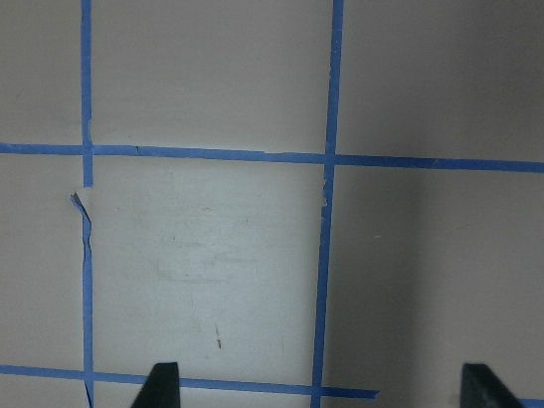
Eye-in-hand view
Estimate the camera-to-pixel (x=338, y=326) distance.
The camera is 46.7 cm from pixel (x=338, y=326).
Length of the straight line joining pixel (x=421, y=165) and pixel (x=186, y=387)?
~33.2 cm
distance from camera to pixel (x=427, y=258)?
It's 45.2 cm away.
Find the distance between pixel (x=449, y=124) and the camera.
I'd estimate 43.6 cm.
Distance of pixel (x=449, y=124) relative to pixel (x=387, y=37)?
Around 10.1 cm.
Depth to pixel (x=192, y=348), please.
48.1 cm from the camera.
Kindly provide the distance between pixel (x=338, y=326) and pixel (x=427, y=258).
That's roughly 11.3 cm.
